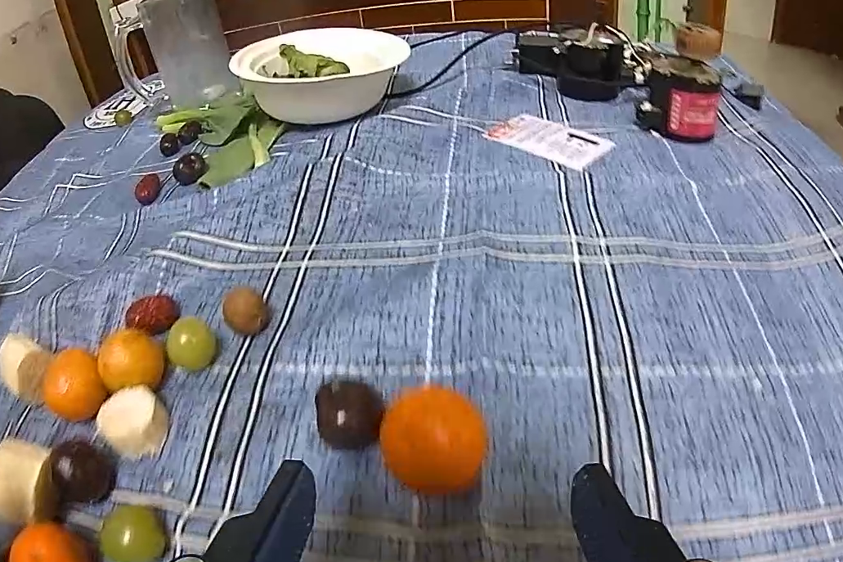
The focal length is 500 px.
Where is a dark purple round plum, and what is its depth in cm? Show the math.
Location: (349, 413)
Endpoints: (347, 450), (351, 378)
Size in the image = sqrt((351 - 347)^2 + (450 - 378)^2) = 72 px
Physical size: about 2.5 cm
Depth = focal length * physical size / size in the image = 500 * 2.5 / 72 = 17.4 cm
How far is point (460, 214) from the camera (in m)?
0.27
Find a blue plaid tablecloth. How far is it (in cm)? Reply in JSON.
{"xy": [694, 348], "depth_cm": 19.6}
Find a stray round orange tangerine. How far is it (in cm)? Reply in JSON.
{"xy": [432, 439], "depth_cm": 14.9}
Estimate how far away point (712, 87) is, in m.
0.29
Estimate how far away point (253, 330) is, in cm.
22.2
